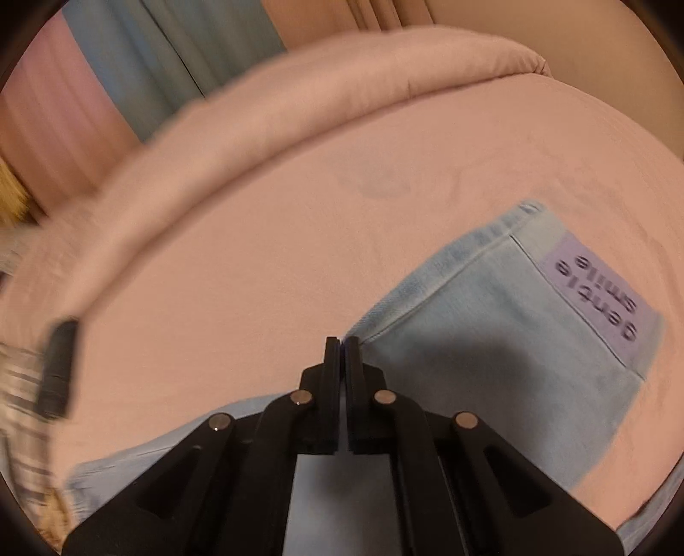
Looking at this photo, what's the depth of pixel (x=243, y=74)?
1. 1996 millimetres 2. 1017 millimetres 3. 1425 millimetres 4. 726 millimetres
4
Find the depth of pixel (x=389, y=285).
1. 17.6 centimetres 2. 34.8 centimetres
1
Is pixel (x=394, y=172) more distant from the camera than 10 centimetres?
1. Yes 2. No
1
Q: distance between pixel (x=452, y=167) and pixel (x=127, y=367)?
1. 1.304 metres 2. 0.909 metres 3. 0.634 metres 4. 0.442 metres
4
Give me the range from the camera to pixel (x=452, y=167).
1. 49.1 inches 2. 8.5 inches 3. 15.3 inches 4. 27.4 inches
2
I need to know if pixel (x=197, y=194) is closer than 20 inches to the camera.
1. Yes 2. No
1
